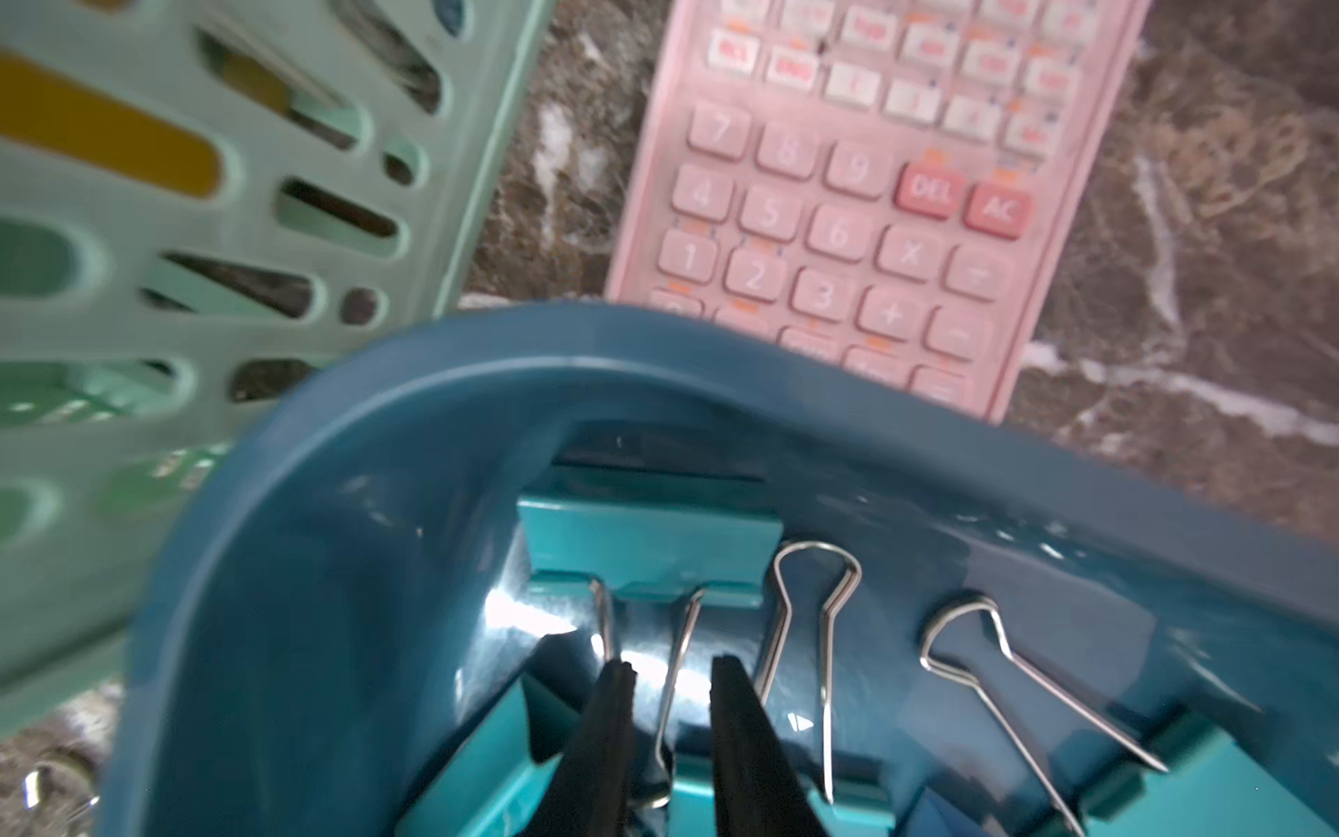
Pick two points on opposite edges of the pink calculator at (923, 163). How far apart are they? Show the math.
Actual span ≈ 7.9 cm
Edge pixels: (655, 78), (1074, 212)
Span in the image = √((1074 − 655)² + (212 − 78)²) = 440 px
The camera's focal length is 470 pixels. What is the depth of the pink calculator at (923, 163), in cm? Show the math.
Distance from the camera = focal length × actual span / span in the image = 470 × 7.9 / 440 = 8.4 cm
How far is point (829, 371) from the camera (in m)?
0.040
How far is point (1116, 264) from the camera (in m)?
0.099
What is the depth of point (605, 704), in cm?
7.9
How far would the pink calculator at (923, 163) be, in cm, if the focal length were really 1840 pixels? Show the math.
Distance from the camera = focal length × actual span / span in the image = 1840 × 7.9 / 440 = 33.0 cm
